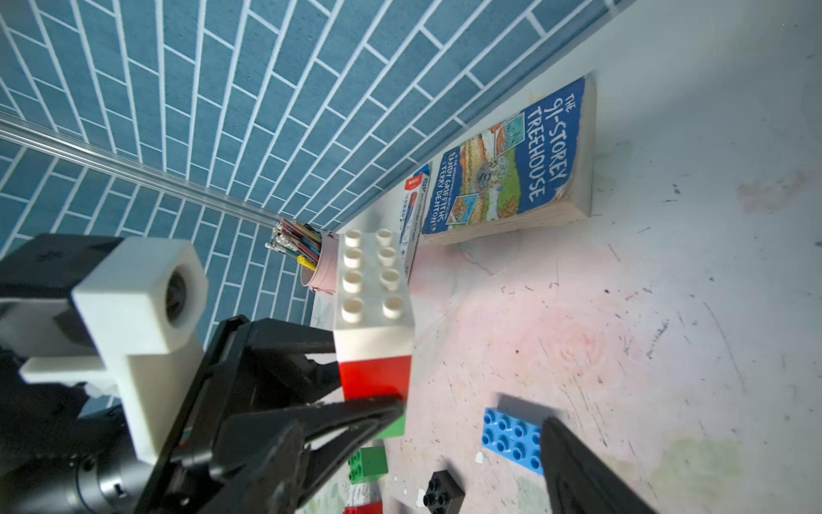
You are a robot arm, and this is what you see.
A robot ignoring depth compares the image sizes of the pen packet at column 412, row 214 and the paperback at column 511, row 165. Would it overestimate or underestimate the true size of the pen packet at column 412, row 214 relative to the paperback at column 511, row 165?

Underestimate

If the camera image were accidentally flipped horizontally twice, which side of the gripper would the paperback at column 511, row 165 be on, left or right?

Right

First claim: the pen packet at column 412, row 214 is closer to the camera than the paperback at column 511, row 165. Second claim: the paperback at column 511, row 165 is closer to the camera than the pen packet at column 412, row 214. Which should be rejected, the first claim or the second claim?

The first claim

